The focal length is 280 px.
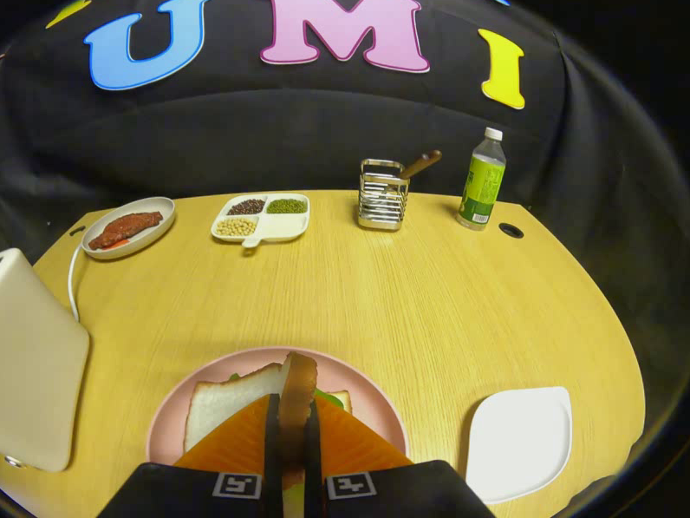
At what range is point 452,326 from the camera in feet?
0.97

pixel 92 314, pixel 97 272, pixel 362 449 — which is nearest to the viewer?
pixel 362 449

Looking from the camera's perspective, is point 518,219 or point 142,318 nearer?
point 142,318

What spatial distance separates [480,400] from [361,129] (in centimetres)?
57.1

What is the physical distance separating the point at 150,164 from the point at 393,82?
0.56 meters

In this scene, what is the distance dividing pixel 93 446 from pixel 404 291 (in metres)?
0.40

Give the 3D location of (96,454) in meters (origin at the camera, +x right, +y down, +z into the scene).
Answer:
(-0.212, 0.196, 0.113)

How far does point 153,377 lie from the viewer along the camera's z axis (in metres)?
0.20

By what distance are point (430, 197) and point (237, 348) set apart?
0.51 m

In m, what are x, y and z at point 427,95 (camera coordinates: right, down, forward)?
(0.197, -0.409, 0.500)

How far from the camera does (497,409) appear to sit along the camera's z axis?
20.4 centimetres

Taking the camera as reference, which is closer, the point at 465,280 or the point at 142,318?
the point at 142,318

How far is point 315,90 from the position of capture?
0.47m

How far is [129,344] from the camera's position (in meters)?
0.23

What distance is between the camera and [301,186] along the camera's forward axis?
2.017 ft

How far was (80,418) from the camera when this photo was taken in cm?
13.7

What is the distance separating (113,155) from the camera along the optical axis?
45.5cm

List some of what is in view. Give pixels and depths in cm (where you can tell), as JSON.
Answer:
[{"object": "white toaster", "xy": [8, 362]}, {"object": "metal utensil holder", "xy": [382, 195], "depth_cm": 42.9}, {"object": "green-labelled bottle", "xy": [482, 180], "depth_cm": 42.0}, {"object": "white tray", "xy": [519, 440]}, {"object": "pink plate", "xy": [165, 422], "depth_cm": 14.9}]
